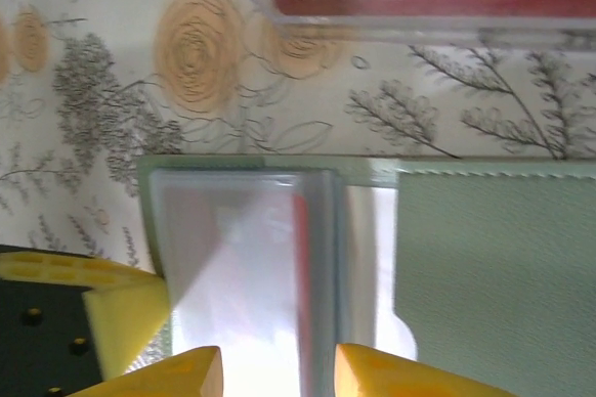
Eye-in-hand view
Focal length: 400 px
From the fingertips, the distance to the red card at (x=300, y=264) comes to 0.031 m.
